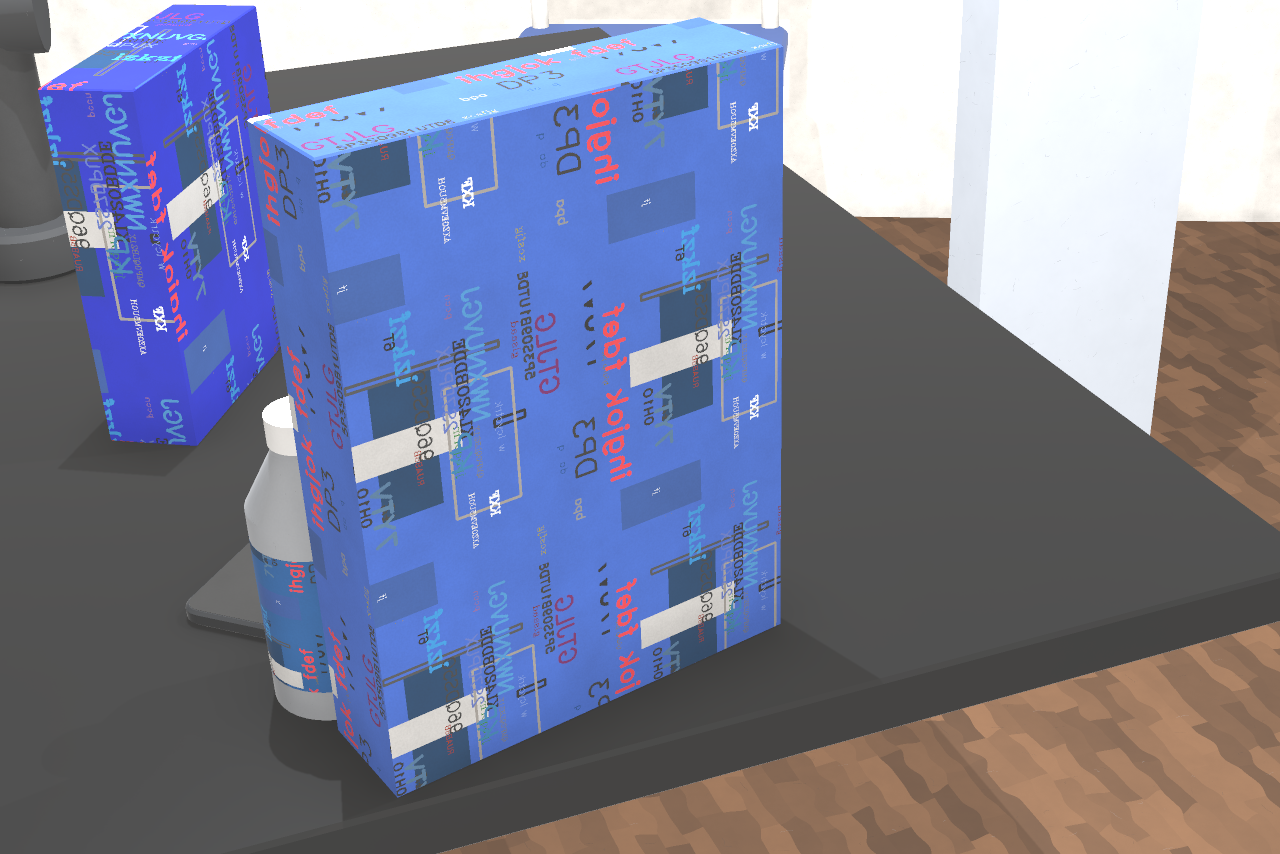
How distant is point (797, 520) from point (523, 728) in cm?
21.5

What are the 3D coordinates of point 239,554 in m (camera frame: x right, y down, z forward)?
(-0.199, 0.063, 0.848)

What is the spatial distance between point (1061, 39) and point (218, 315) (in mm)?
1195

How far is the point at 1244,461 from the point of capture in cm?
241.7

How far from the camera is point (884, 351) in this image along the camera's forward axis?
40.98 inches

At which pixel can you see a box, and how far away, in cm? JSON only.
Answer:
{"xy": [168, 217], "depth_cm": 91.3}

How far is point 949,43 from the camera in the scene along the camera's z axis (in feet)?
10.162

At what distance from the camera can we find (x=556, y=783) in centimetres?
71.4

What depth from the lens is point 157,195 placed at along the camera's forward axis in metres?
0.899

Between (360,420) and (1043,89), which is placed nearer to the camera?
(360,420)

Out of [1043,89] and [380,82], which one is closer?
[380,82]

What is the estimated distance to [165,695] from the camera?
30.03 inches

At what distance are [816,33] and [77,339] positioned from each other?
7.329 feet

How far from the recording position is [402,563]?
0.652 meters

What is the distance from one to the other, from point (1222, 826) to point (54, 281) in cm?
127.2

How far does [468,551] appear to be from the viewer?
0.668 meters

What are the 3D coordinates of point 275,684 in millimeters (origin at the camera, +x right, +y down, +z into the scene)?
(-160, 113, 752)

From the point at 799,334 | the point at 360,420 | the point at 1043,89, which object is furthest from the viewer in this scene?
the point at 1043,89
